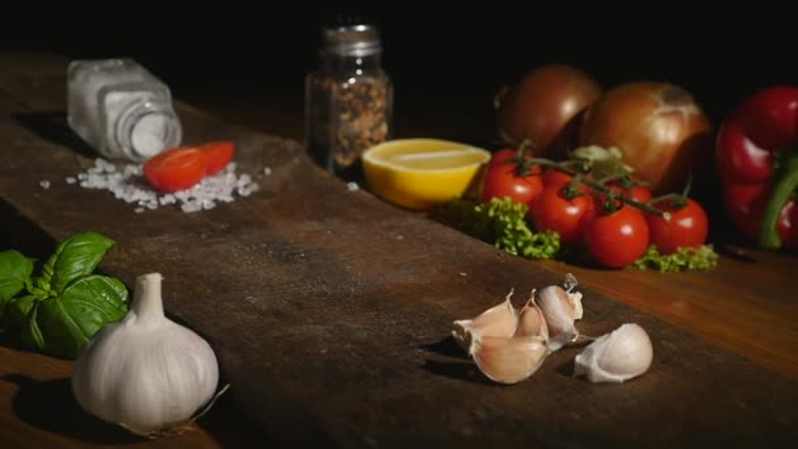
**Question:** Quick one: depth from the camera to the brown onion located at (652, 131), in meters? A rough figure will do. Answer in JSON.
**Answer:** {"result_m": 0.93}

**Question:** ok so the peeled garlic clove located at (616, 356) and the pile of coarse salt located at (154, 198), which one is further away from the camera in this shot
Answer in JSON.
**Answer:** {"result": "pile of coarse salt"}

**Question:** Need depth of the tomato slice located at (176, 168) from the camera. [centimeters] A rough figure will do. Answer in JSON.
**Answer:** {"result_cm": 88}

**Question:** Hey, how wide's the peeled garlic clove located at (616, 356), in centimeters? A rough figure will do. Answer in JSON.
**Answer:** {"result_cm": 2}

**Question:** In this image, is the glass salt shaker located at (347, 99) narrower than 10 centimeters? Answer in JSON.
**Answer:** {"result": true}

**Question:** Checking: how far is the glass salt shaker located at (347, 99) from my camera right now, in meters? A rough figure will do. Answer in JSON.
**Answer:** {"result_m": 0.96}

